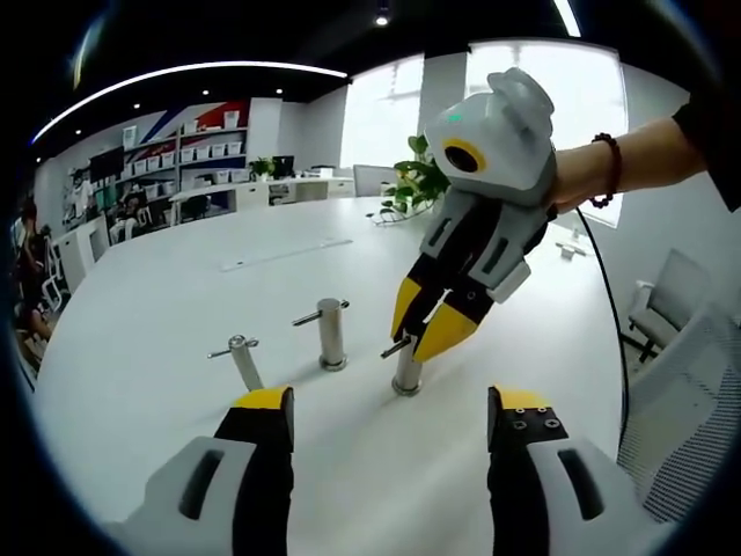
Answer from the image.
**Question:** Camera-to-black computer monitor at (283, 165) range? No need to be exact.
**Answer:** 322 cm

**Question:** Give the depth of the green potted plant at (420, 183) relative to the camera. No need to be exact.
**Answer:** 75 cm

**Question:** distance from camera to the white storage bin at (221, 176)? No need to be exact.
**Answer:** 386 cm

